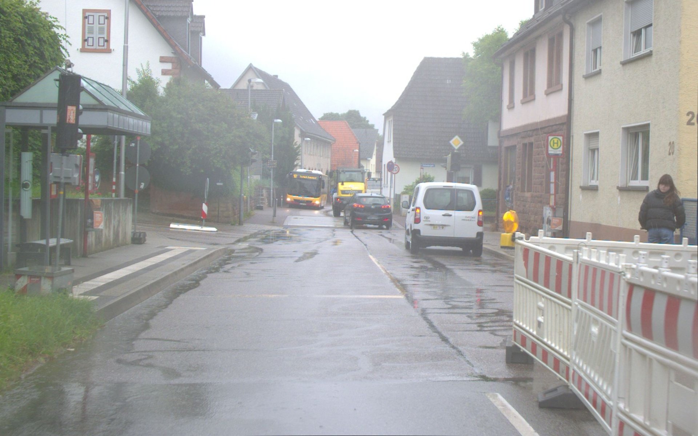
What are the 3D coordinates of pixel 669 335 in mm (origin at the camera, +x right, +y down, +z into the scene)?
(1555, 585, 5997)

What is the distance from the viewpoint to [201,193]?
1866 inches

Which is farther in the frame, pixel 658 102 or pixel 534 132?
pixel 534 132

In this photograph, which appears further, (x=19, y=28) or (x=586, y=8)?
(x=586, y=8)

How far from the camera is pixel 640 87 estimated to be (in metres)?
28.1

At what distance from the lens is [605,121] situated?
102 feet

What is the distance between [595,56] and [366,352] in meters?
22.5

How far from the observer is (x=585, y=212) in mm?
33560

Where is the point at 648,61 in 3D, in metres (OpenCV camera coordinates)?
(6.62, -3.32, 27.32)

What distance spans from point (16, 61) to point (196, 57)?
23.9 m

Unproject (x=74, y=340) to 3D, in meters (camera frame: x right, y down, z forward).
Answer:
(-2.66, 1.23, 12.16)

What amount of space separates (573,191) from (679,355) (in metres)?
29.7

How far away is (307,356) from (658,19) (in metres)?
18.4

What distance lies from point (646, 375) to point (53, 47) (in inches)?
867

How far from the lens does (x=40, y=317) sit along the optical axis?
11.8 metres

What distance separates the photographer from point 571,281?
9.23 metres

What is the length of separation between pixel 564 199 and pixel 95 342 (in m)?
22.9

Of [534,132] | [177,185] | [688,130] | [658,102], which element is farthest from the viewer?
[177,185]

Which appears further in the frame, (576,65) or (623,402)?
(576,65)

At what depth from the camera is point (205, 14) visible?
5164 cm

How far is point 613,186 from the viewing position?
30258 mm

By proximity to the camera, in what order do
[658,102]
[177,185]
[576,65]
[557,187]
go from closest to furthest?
[658,102]
[576,65]
[557,187]
[177,185]

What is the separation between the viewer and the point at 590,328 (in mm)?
8648
